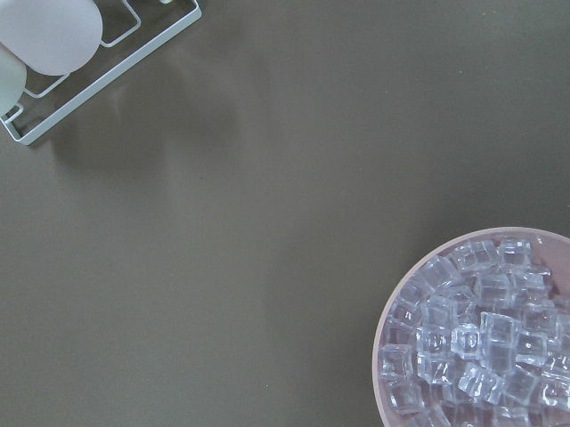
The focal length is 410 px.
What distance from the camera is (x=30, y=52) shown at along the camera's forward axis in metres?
0.326

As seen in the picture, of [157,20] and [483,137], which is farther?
[157,20]

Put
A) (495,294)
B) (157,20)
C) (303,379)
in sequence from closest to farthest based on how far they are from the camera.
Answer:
(495,294)
(303,379)
(157,20)

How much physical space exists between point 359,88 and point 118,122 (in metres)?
0.248

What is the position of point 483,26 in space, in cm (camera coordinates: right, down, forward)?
(19.7, -18.9, 41.1)

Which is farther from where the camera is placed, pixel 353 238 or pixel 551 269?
pixel 353 238

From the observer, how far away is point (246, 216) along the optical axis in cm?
40.7

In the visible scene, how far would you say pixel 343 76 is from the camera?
415 millimetres

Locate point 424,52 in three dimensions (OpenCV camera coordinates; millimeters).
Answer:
(138, -163, 412)

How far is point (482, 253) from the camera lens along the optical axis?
0.319 meters

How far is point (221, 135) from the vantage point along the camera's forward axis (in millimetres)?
418

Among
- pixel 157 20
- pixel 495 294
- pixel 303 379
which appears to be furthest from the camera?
pixel 157 20

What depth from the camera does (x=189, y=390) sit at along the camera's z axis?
393 mm

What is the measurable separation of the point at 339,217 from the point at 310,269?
0.188ft

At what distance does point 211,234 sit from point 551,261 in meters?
0.295

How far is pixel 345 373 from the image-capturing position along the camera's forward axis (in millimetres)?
385

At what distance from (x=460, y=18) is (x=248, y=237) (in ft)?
0.998

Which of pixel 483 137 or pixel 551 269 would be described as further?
pixel 483 137

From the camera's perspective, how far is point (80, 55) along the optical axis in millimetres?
342

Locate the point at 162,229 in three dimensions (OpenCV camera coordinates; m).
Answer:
(-0.122, 0.014, 0.412)

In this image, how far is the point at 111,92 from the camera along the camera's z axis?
43.1cm

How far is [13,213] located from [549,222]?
52.7cm

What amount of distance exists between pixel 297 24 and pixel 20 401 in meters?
0.467
